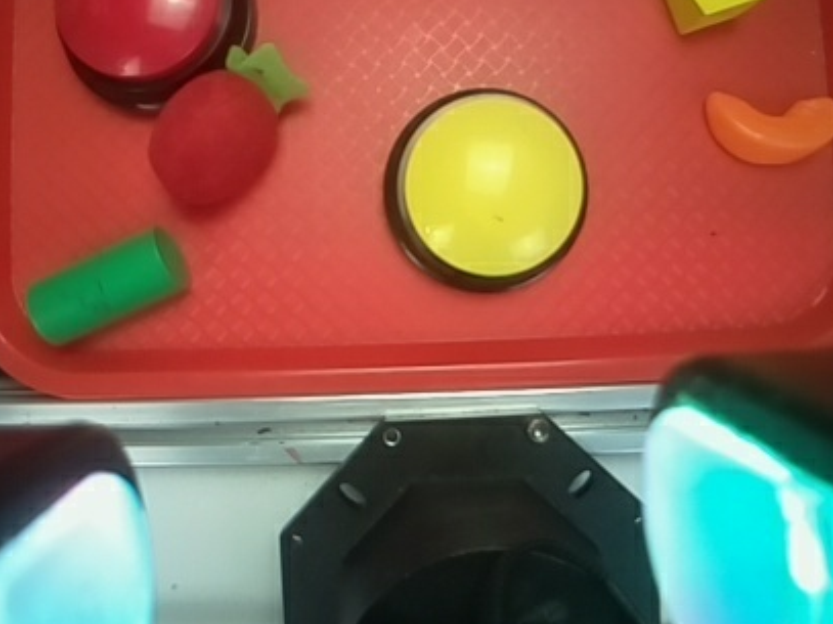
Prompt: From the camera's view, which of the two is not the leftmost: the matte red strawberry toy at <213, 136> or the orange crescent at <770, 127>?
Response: The orange crescent.

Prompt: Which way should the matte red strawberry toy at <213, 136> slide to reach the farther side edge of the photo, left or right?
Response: Right.

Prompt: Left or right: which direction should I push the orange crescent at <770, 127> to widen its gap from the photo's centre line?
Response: Right.

